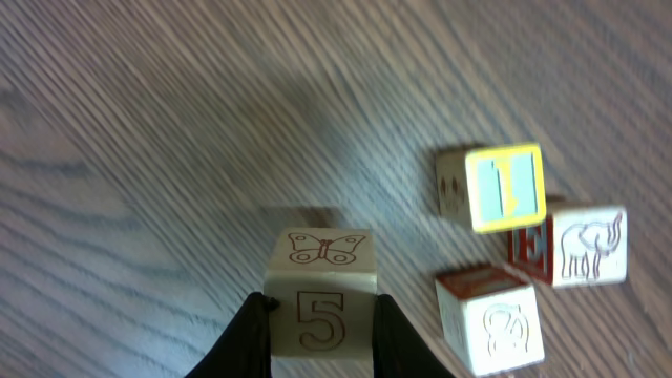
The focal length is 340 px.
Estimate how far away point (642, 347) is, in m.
0.167
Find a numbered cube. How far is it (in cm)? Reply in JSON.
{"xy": [320, 282], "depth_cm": 8.6}
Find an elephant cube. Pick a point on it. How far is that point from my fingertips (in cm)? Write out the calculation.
Where the fingertips would meet: pixel (332, 312), depth ≈ 9.5 cm
Elephant cube: pixel (568, 251), depth ≈ 12.8 cm
Ahead = object depth − fingertip depth = 12.8 − 9.5 = 3.3 cm
Right of the fingertips ≈ 9.0 cm
Down from the fingertips ≈ -1.1 cm
Total distance = √(ahead² + right² + down²) = √(3.3² + 9.0² + (-1.1)²) = 9.6 cm
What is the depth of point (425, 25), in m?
0.149
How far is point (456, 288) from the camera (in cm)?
14.1
